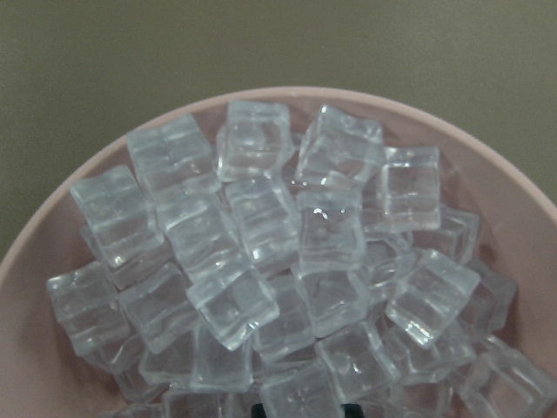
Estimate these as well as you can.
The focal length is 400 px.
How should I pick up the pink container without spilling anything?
Hold it with both hands on opposite sides and keep it level as you lift.
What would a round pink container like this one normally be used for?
Holding or serving things.
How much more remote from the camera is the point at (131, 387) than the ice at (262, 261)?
2.7 cm.
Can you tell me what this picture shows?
A round pale pink container full of clear, ice-like cubes sits on a plain grayish-brown surface, with small dark tips just visible at the bottom edge.
